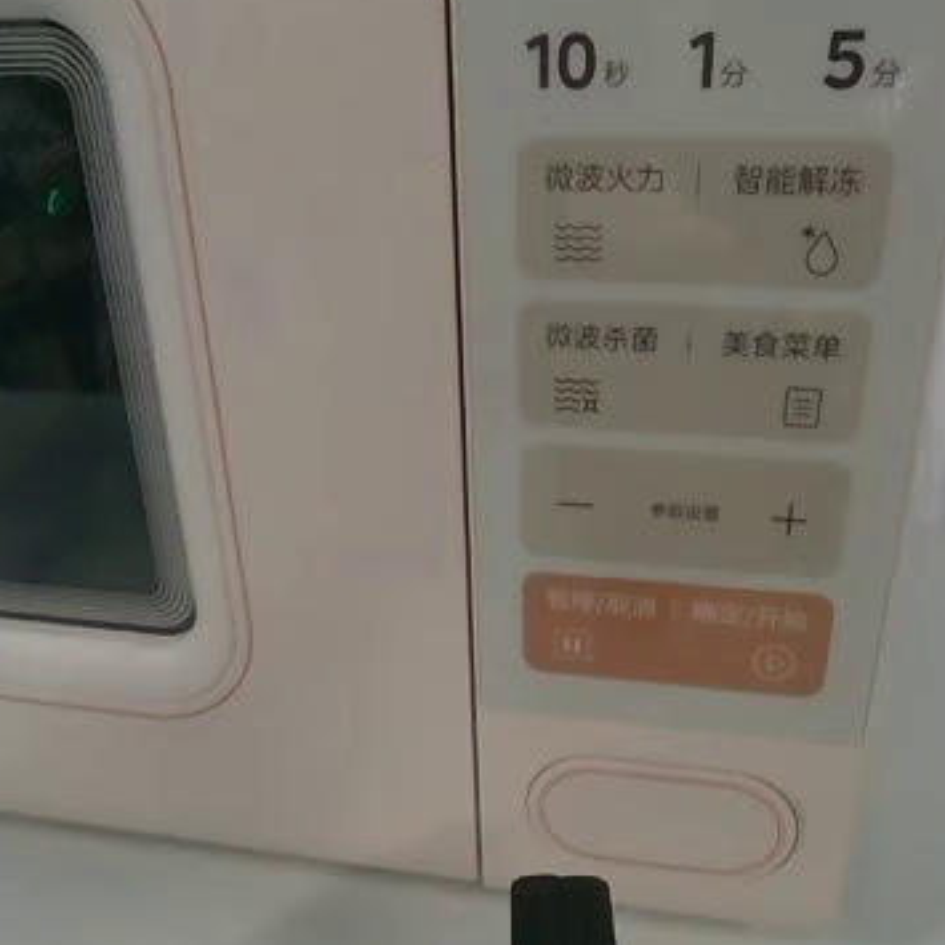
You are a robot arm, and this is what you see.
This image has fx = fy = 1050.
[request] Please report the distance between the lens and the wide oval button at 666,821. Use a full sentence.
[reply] Measured from the camera, the wide oval button at 666,821 is 225 millimetres away.
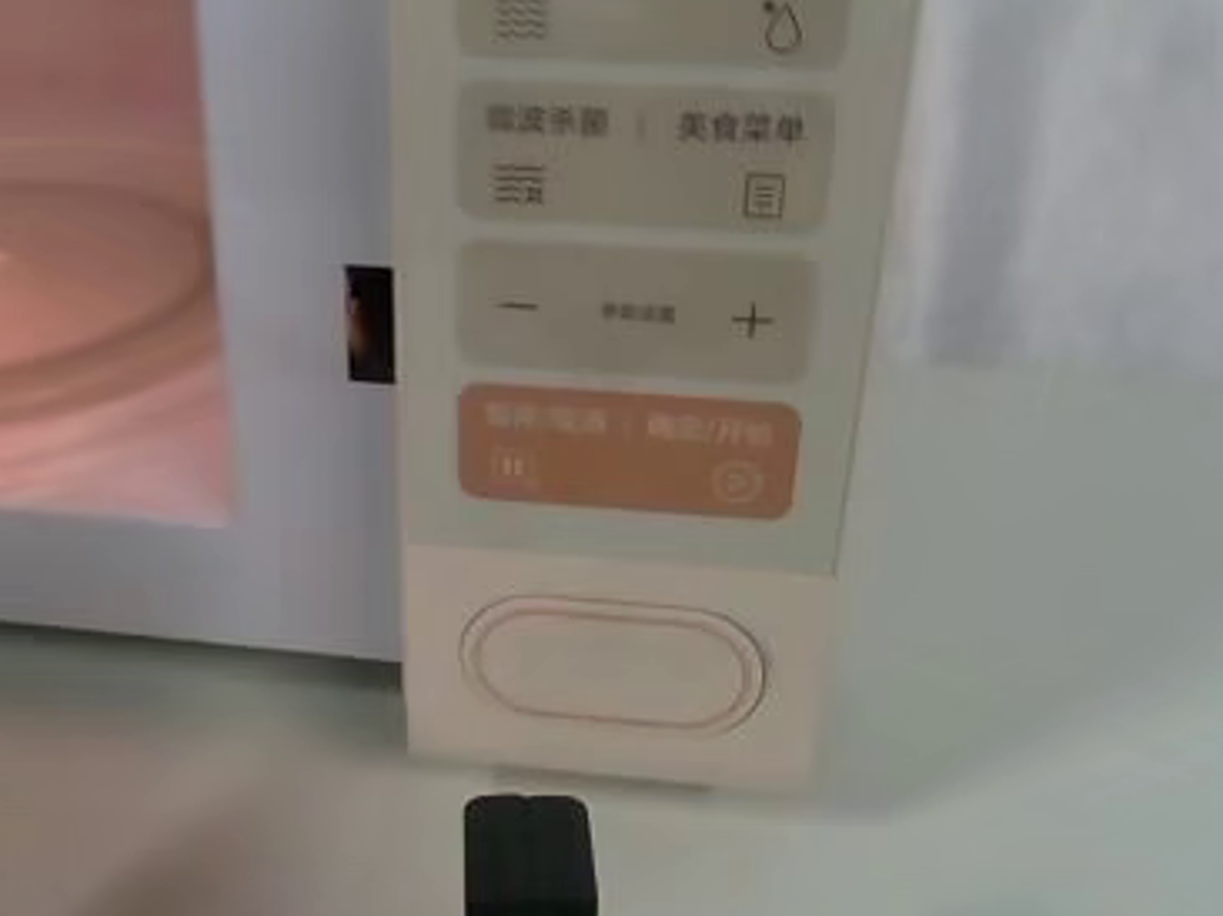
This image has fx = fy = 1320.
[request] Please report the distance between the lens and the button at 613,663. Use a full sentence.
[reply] Measured from the camera, the button at 613,663 is 250 millimetres away.
